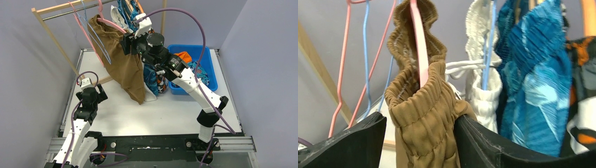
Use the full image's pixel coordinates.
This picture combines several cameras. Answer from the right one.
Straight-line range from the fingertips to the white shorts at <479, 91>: 10.1 centimeters.
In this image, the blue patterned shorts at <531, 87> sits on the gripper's right.
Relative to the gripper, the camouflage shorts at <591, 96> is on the right.
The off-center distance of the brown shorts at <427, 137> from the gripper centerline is 0.5 centimeters to the right.
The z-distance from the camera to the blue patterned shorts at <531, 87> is 17.7 centimeters.
